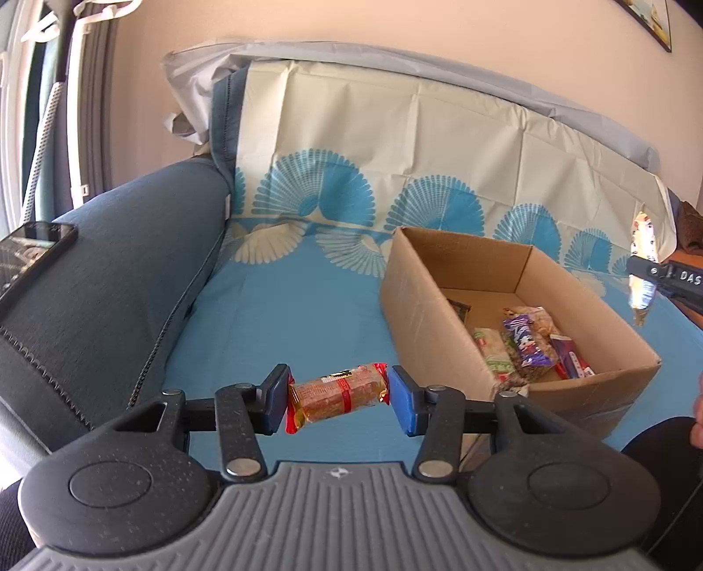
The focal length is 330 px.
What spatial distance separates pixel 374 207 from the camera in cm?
69.4

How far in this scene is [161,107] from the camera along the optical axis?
726mm

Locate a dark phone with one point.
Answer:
[33, 253]

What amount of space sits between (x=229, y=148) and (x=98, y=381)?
0.592 metres

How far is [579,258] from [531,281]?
522mm

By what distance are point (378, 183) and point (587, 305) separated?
1.606 ft

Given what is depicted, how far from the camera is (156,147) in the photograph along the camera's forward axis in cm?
78.4

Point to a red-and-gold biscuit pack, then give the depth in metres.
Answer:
(337, 395), 0.140 metres

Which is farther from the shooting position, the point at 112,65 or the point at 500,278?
the point at 112,65

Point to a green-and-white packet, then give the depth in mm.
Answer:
(492, 352), 361 mm

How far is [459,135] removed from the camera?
0.690 metres

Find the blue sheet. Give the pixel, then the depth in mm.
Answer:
(273, 316), 463 mm

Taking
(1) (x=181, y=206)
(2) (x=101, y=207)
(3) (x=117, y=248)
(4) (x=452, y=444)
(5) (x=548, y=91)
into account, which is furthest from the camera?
(5) (x=548, y=91)

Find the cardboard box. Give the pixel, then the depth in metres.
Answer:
[433, 321], 0.318 metres

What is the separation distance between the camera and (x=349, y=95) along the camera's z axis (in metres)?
0.637

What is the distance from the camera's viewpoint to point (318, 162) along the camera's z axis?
0.650 meters

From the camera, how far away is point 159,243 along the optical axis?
0.337 meters

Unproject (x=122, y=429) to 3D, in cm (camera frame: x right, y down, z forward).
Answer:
(-6.0, 3.7, 6.9)

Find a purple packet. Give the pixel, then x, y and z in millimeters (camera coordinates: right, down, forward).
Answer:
(525, 345), at (219, 62, 343)

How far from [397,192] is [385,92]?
0.798 feet

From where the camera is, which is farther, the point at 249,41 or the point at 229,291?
the point at 249,41

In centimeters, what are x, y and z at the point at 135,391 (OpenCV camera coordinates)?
(-19.8, 9.4, 25.9)

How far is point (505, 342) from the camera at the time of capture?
1.293ft
